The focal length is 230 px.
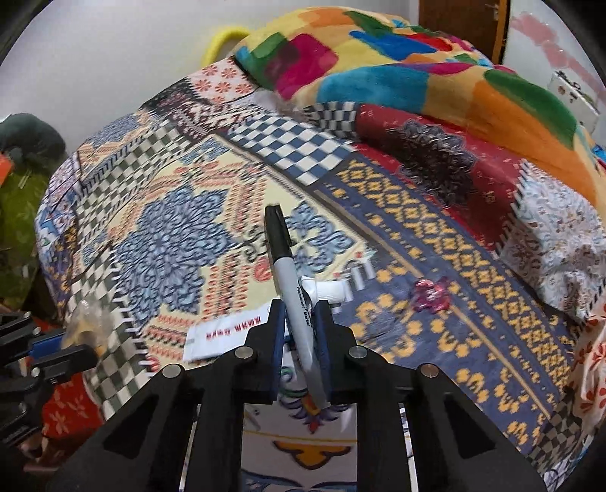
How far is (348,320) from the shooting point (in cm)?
13.0

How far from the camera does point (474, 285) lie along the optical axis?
0.408ft

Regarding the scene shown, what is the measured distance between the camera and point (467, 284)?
0.413 ft

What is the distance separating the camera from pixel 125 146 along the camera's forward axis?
25.8cm

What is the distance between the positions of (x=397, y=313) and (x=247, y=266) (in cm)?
10.1

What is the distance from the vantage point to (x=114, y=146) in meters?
0.283

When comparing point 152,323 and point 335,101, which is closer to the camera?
point 152,323

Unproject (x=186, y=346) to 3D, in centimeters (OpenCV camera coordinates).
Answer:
(-7.2, 6.2, 13.2)

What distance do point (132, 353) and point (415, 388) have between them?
7.25 inches

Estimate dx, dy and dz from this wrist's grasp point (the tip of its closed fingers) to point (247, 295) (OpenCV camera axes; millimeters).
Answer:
(-32, -8, 16)

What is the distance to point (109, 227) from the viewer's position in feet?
0.686

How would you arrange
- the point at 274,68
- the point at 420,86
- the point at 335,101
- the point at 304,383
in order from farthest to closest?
the point at 274,68, the point at 335,101, the point at 420,86, the point at 304,383

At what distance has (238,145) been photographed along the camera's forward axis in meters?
0.227

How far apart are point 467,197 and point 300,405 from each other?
22.9 cm

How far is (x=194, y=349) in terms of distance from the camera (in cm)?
12.8

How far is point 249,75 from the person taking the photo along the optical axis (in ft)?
1.523

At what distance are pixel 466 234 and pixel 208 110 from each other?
360 mm

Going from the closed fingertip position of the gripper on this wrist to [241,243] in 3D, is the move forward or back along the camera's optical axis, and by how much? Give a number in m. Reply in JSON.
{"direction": "forward", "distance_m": 0.035}

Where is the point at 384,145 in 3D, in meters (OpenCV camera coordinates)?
(0.103, -0.123, 0.238)

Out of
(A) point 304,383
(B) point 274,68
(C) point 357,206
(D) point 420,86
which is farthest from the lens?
(B) point 274,68

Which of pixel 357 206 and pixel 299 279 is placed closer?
pixel 299 279

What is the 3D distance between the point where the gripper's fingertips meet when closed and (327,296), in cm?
2.0

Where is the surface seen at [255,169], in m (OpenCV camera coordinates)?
(-0.036, -0.073, 0.199)

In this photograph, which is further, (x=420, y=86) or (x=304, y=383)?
(x=420, y=86)

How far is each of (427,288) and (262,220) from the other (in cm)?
12.4

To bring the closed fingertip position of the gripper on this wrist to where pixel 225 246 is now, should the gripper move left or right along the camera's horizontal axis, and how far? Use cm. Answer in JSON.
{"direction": "left", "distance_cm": 5.2}

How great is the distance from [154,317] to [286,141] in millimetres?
196
